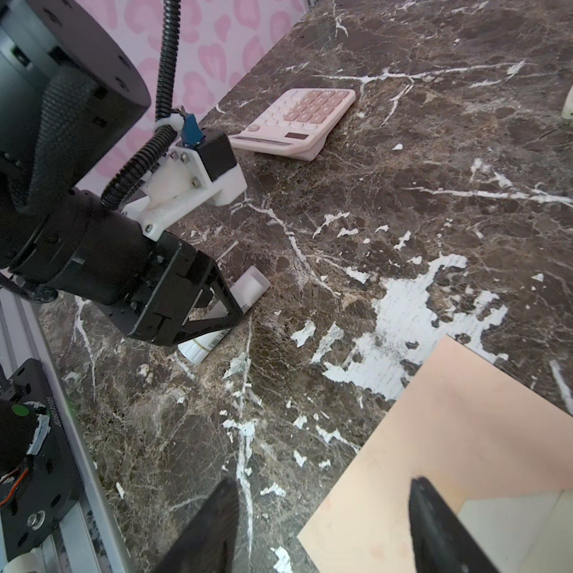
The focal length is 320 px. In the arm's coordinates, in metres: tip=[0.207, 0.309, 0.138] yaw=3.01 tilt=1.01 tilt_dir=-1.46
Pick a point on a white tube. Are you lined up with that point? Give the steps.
White tube: at (252, 285)
Spot straight below the gripper: (394, 472)
Error right in the picture ≈ -0.113 m
Error up in the picture ≈ 0.143 m
Picture right, in the arm's axes = (cos(yaw), sin(yaw)) = (cos(3.01), sin(3.01)) = (-0.991, 0.131)
Picture up, in the arm's axes = (-sin(yaw), cos(yaw)) = (-0.131, -0.991)
Move = error right · picture right + error up · picture up = -0.113 · (-0.991, 0.131) + 0.143 · (-0.131, -0.991) = (0.093, -0.157) m
New position = tip + move = (0.207, 0.309) + (0.093, -0.157) = (0.300, 0.152) m
Distance to move = √(0.093² + (-0.157)²) = 0.182 m
Lined up (within 0.02 m)? 0.182 ≥ 0.02, so no
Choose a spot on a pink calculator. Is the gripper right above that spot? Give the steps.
Pink calculator: at (290, 130)
Spot straight below the gripper: (394, 472)
Error right in the picture ≈ -0.084 m
Error up in the picture ≈ 0.341 m
Picture right, in the arm's axes = (cos(yaw), sin(yaw)) = (cos(3.01), sin(3.01)) = (-0.991, 0.131)
Picture up, in the arm's axes = (-sin(yaw), cos(yaw)) = (-0.131, -0.991)
Move = error right · picture right + error up · picture up = -0.084 · (-0.991, 0.131) + 0.341 · (-0.131, -0.991) = (0.039, -0.349) m
New position = tip + move = (0.207, 0.309) + (0.039, -0.349) = (0.246, -0.040) m
Distance to move = √(0.039² + (-0.349)²) = 0.351 m
Lined up (within 0.02 m)? 0.351 ≥ 0.02, so no
